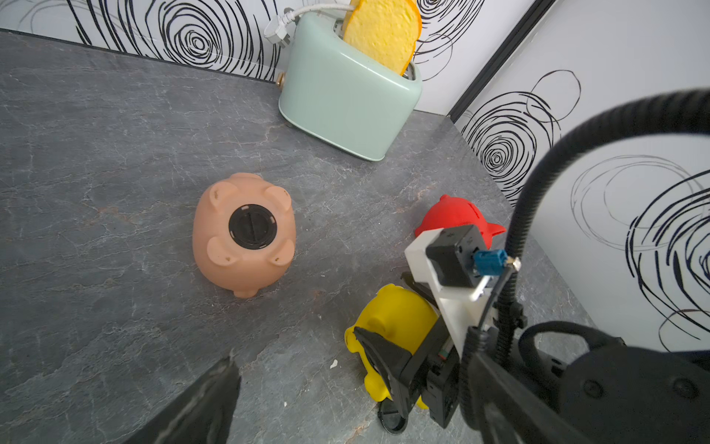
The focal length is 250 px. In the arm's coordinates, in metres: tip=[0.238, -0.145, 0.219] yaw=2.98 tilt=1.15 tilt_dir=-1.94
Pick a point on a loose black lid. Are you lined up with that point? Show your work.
Loose black lid: at (391, 419)
Where the gripper would land if lowered vertically: (265, 399)
Offset right in the picture ≈ 0.146 m
Offset up in the picture ≈ -0.015 m
Picture right, in the arm's axes = (cos(yaw), sin(yaw)) = (cos(2.98), sin(2.98)) = (-0.987, 0.161)
Picture up, in the arm's axes = (-sin(yaw), cos(yaw)) = (-0.161, -0.987)
Move = offset right × picture right + offset up × picture up = 0.146 × (-0.987, 0.161) + (-0.015) × (-0.161, -0.987) = (-0.142, 0.038) m
New position = tip + move = (0.238, -0.145) + (-0.142, 0.038) = (0.096, -0.107) m
Length of the move = √((-0.142)² + 0.038²) = 0.147 m
Lined up (within 0.02 m)? 0.147 ≥ 0.02, so no
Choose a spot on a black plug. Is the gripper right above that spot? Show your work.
Black plug: at (252, 226)
Where the gripper would land if lowered vertically: (265, 399)
Offset right in the picture ≈ -0.052 m
Offset up in the picture ≈ 0.125 m
Picture right, in the arm's axes = (cos(yaw), sin(yaw)) = (cos(2.98), sin(2.98)) = (-0.987, 0.161)
Picture up, in the arm's axes = (-sin(yaw), cos(yaw)) = (-0.161, -0.987)
Move = offset right × picture right + offset up × picture up = -0.052 × (-0.987, 0.161) + 0.125 × (-0.161, -0.987) = (0.031, -0.132) m
New position = tip + move = (0.238, -0.145) + (0.031, -0.132) = (0.269, -0.277) m
Length of the move = √(0.031² + (-0.132)²) = 0.136 m
Lined up (within 0.02 m)? 0.136 ≥ 0.02, so no
